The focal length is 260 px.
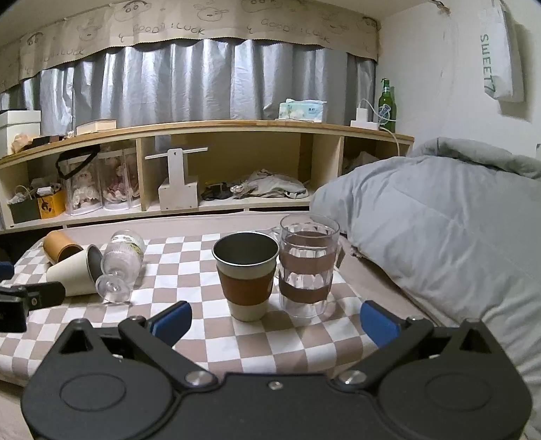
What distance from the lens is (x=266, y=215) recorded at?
88.0 centimetres

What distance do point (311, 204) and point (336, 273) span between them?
1.443 feet

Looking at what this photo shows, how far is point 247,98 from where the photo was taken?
106.4 centimetres

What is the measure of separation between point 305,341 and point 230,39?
1170mm

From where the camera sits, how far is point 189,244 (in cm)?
53.9

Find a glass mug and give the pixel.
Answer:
[308,268]

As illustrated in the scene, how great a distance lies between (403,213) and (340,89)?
0.854 metres

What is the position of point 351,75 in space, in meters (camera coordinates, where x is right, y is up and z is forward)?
(0.397, 0.735, 1.127)

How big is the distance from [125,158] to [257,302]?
76.5 centimetres

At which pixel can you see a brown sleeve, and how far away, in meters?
[246,289], 0.308 meters

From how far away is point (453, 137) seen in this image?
0.752 metres

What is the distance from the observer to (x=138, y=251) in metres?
0.414

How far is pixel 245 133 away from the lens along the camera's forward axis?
1.063m

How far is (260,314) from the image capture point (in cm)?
34.1

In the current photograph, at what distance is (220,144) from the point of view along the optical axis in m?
1.051

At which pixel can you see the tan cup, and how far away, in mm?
(58, 245), 376 mm

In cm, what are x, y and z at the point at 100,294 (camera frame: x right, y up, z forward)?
(-27.2, -11.3, 33.9)

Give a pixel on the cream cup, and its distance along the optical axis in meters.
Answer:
(72,275), 0.324 meters

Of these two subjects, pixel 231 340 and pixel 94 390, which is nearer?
pixel 94 390

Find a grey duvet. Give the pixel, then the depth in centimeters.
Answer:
(448, 222), 43.2 centimeters

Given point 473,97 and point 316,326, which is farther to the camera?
point 473,97
